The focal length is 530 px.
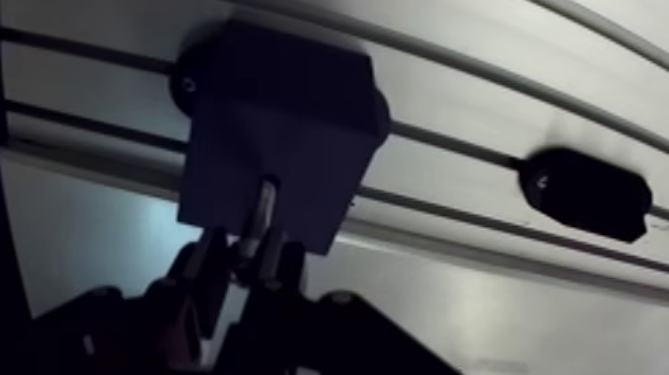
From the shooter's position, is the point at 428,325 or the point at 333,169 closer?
the point at 333,169

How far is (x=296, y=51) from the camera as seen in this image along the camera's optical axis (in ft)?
0.790

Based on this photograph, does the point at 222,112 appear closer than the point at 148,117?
Yes

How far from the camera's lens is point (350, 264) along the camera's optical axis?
349 mm

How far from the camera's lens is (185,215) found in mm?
236

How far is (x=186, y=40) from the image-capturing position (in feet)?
0.832

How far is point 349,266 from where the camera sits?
13.80 inches

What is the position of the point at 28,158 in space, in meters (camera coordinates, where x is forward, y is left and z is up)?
(0.291, 0.194, 0.019)

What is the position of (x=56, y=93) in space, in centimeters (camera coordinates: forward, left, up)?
(27.2, 16.2, 5.5)

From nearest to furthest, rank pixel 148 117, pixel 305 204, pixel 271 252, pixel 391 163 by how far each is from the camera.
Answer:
1. pixel 271 252
2. pixel 305 204
3. pixel 148 117
4. pixel 391 163

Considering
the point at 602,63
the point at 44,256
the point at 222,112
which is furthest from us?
the point at 44,256

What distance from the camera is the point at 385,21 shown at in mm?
247

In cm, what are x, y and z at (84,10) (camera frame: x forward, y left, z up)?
(24.0, 13.0, 9.3)

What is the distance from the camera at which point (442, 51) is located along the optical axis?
0.264m

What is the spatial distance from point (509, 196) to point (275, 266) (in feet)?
0.696

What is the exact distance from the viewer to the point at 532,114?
28.1 centimetres

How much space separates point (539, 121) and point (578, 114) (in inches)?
0.97

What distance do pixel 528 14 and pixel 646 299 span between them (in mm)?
286

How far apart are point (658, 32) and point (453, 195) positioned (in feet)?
0.527

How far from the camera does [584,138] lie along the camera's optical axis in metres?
0.291

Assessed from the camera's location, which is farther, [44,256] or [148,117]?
[44,256]

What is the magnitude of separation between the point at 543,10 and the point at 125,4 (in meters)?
0.211

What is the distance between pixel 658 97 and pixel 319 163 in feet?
0.693
